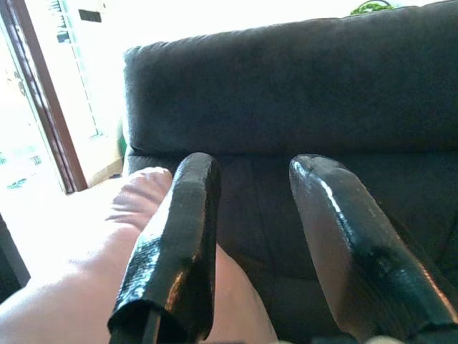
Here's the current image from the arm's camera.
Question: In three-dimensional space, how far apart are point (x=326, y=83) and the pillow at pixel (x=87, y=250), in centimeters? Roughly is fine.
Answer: 35 cm.

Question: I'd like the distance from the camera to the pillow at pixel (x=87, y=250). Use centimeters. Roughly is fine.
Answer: 24 cm.

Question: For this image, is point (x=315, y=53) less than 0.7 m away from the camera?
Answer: Yes.

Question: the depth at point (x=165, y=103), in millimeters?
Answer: 475 mm.

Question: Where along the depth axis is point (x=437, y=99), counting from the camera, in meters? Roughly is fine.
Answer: 0.36 m.

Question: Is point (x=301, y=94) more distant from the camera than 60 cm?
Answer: No.

